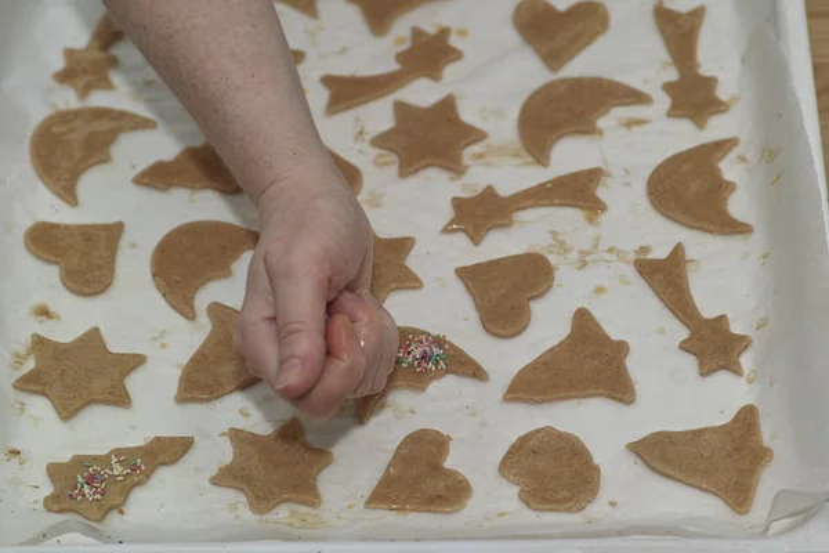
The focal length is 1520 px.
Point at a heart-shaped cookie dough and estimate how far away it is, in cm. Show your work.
Position in the image: (78, 253)
Edge pixels: (26, 232), (113, 267)
Size in pixels = sqrt((113 - 26)^2 + (267 - 232)^2) = 94 px
True size: about 4.5 cm
Depth = focal length * true size / size in pixels = 1520 * 4.5 / 94 = 72.8 cm
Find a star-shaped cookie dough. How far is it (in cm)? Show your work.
Position in the image: (79, 373)
Edge pixels: (17, 379), (141, 364)
Size in pixels = sqrt((141 - 17)^2 + (379 - 364)^2) = 125 px
True size: about 5.7 cm
Depth = focal length * true size / size in pixels = 1520 * 5.7 / 125 = 69.3 cm
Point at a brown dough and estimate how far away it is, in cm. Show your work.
Position in the image: (528, 198)
Edge pixels: (444, 227), (603, 176)
Size in pixels = sqrt((603 - 444)^2 + (227 - 176)^2) = 167 px
True size: about 8.0 cm
Depth = focal length * true size / size in pixels = 1520 * 8.0 / 167 = 72.8 cm
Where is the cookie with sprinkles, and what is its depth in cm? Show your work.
Position in the image: (108, 476)
Edge pixels: (43, 503), (192, 441)
Size in pixels = sqrt((192 - 43)^2 + (503 - 441)^2) = 161 px
True size: about 7.1 cm
Depth = focal length * true size / size in pixels = 1520 * 7.1 / 161 = 67.0 cm
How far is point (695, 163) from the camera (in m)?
0.732
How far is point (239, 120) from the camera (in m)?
0.646
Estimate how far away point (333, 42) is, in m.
0.795
